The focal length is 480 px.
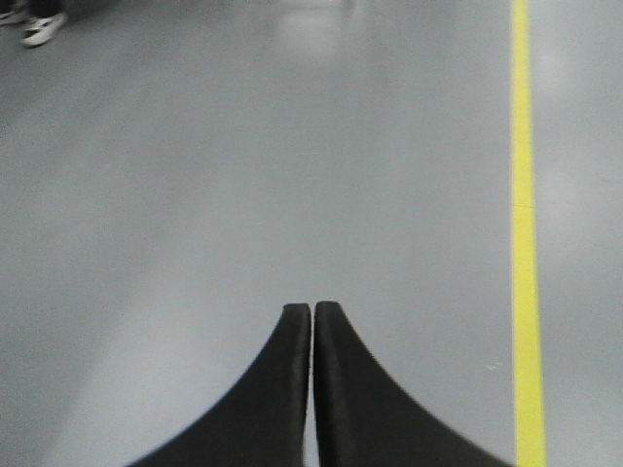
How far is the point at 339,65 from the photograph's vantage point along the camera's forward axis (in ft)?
6.198

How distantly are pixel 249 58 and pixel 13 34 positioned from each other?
3.896 feet

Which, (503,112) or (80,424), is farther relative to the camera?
(503,112)

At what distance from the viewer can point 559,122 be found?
62.53 inches

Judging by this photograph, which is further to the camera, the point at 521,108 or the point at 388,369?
the point at 521,108

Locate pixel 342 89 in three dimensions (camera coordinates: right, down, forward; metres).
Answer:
(0.113, -0.476, 1.790)

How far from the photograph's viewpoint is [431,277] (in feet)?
4.089

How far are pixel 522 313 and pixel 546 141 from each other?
64.6cm

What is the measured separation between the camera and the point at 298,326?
0.101 meters

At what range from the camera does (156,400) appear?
1.099m

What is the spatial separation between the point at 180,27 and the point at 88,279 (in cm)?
133.2

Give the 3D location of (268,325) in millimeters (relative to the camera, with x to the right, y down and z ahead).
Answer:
(-108, 269, 1194)

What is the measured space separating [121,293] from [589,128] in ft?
4.947

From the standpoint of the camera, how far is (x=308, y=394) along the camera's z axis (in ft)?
0.322

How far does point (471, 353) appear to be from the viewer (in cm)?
110.9

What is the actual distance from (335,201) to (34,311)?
0.868 metres

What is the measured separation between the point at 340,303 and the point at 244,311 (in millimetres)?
244

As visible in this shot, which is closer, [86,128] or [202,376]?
[202,376]

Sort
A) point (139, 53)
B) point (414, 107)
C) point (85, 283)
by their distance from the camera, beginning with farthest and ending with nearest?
point (139, 53) → point (414, 107) → point (85, 283)

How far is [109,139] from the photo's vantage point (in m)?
1.702

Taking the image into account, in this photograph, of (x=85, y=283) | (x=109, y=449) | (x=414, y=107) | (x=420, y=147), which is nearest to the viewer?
(x=109, y=449)

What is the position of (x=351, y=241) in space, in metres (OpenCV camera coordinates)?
(0.112, 0.068, 1.338)

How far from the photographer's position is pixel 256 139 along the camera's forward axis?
1652 millimetres
